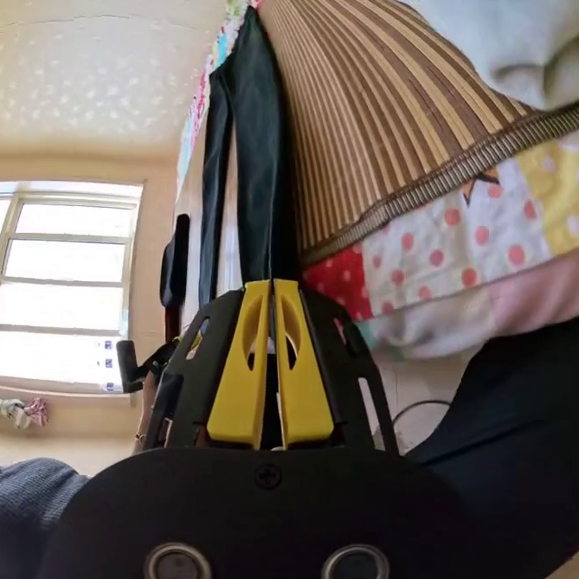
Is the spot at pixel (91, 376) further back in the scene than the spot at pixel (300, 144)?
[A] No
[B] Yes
[B] Yes
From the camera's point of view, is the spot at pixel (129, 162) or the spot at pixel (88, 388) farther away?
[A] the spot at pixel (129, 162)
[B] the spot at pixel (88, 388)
[A] the spot at pixel (129, 162)
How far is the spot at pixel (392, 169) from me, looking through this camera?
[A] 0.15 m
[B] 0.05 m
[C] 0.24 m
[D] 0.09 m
[A] 0.15 m
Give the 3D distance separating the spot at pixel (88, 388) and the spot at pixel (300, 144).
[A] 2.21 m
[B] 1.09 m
[A] 2.21 m
